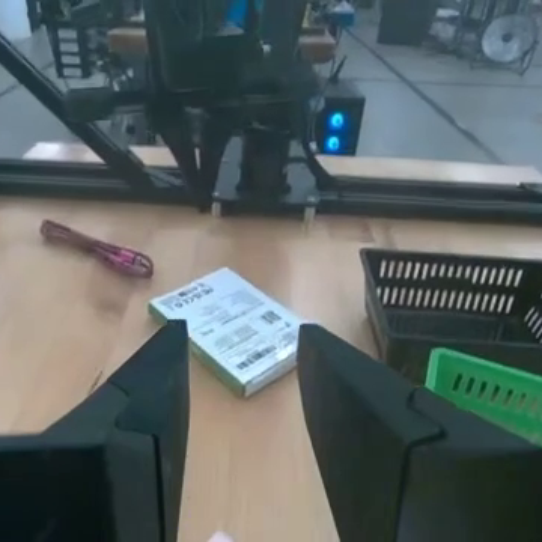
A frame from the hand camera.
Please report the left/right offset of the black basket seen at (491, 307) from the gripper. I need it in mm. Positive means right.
224

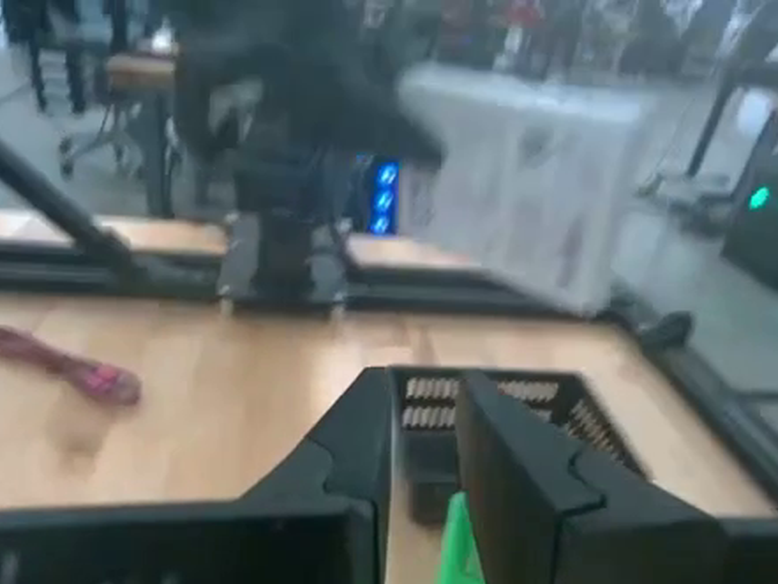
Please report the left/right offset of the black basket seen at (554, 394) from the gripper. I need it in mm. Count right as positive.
121

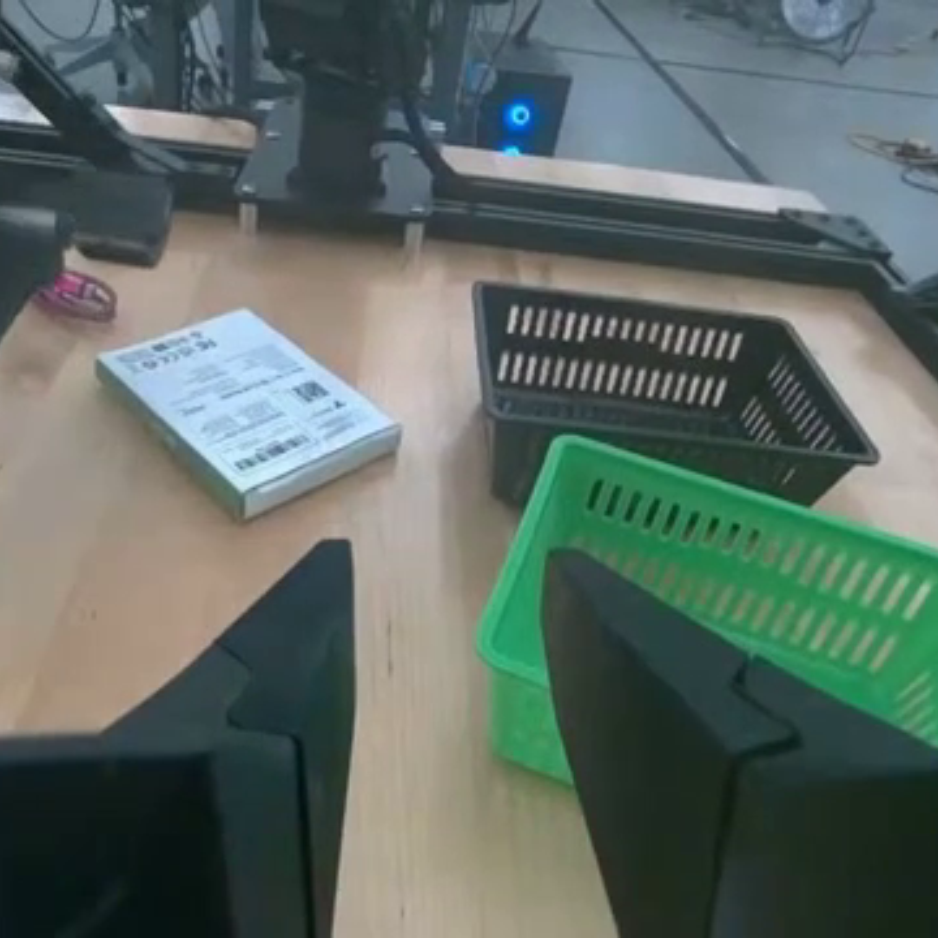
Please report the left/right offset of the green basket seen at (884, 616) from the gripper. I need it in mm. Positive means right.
162

